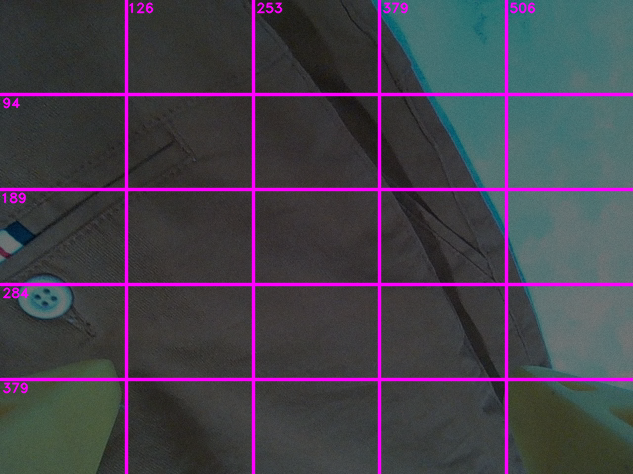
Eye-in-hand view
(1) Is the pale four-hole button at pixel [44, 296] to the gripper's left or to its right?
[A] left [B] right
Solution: [A] left
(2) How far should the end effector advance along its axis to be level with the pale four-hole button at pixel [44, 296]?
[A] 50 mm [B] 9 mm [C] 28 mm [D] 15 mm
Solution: [A] 50 mm
